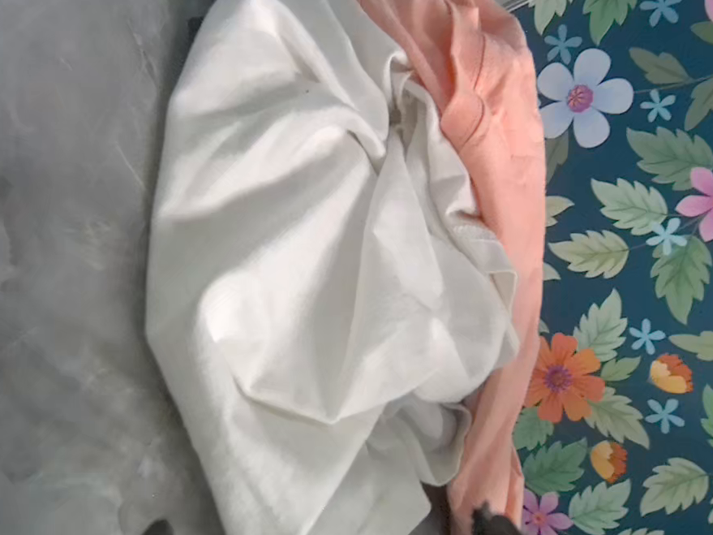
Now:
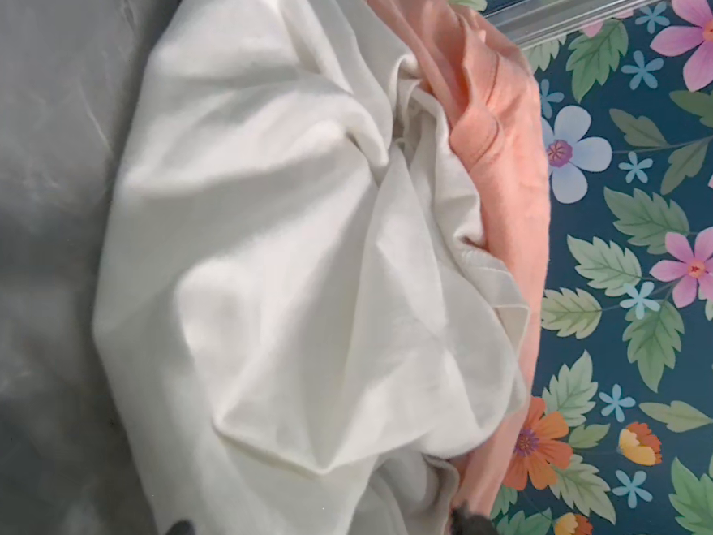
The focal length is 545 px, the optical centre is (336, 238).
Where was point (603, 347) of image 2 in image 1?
[631, 285]
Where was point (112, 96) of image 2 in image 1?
[143, 144]
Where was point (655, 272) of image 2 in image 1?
[680, 208]
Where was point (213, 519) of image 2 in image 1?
[239, 461]
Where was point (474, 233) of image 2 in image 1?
[468, 207]
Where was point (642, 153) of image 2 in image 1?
[664, 90]
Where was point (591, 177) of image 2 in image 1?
[613, 119]
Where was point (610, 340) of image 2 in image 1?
[638, 277]
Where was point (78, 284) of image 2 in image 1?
[132, 300]
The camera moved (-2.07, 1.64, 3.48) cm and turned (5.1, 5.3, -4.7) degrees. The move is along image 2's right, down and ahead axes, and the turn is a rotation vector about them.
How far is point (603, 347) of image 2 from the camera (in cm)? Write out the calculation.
Same point in image 1: (631, 285)
Lens distortion: small
Without the rotation = (631, 285) rotated by (-5.1, -5.3, 4.7) degrees = (566, 353)
Parallax in x = 566 - 603 = -37 px
Pixels from centre = 566 - 336 = 230 px
Depth = (focal length * move right - pixels from centre * move ahead) / parallax = (545 * (-2.07) - 230 * 3.48) / (-37) = (-1128.15 - 800.4) / (-37) = -1928.55 / (-37) = 52.1 cm
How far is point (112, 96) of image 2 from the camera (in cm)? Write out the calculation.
Same point in image 1: (143, 144)
Lens distortion: small, but non-square pixels can throw off triangulation
Depth by eye ~ 14.7 cm
